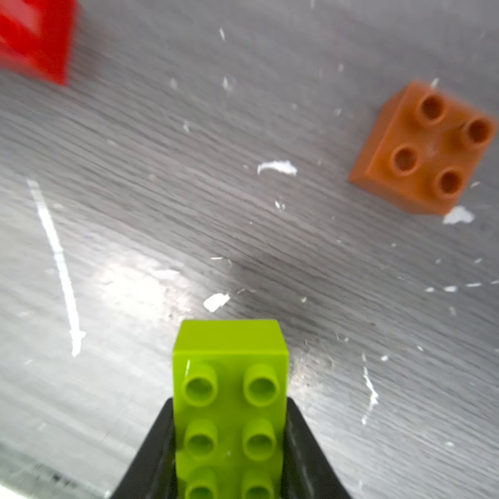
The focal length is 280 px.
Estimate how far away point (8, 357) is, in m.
0.140
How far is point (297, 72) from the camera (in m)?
0.110
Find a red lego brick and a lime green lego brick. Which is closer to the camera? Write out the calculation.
Red lego brick: at (15, 35), depth ≈ 9.8 cm
Lime green lego brick: at (228, 356), depth ≈ 7.3 cm
Comparison: 7.3 < 9.8
Closer to the camera: lime green lego brick
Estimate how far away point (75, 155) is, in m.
0.123
